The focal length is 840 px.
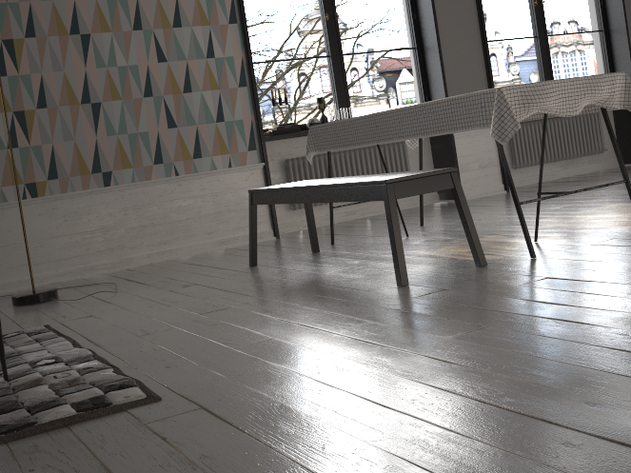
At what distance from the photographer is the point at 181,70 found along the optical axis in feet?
20.2

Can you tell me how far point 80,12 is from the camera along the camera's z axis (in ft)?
19.1

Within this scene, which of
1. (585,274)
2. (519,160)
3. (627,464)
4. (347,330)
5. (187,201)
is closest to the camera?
(627,464)

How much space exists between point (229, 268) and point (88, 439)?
2.97 metres

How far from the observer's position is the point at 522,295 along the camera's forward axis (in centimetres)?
305

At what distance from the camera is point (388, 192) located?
3622 mm

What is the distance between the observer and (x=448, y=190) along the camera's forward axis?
742 cm

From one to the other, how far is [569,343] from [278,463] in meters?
0.97

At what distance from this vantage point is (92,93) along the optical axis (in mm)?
5868

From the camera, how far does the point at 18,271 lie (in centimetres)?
568

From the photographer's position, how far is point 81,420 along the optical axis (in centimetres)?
230

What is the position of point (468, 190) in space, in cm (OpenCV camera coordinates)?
(134, -40, 738)

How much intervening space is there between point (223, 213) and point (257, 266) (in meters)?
1.43

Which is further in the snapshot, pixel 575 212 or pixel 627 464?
pixel 575 212

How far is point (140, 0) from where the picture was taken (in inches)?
236

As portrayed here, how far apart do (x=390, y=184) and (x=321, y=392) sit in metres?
1.57

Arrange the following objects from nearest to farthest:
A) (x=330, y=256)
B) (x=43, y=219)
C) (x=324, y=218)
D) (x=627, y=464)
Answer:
(x=627, y=464)
(x=330, y=256)
(x=43, y=219)
(x=324, y=218)

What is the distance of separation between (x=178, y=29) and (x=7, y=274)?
2.12 m

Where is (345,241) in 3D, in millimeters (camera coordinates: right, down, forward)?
(197, 29, 5629)

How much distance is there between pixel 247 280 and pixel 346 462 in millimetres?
2833

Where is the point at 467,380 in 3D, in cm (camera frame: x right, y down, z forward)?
(38, 36, 213)

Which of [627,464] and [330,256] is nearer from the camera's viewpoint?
[627,464]

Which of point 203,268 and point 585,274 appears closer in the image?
point 585,274
